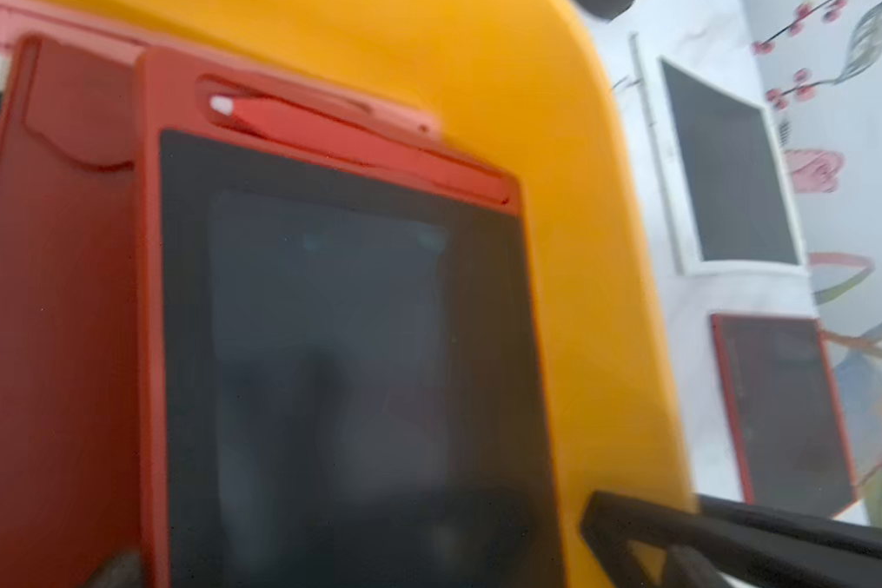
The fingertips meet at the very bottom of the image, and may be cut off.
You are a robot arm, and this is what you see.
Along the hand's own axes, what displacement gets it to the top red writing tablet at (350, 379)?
1.4 centimetres left; 0.0 centimetres up; 5.0 centimetres forward.
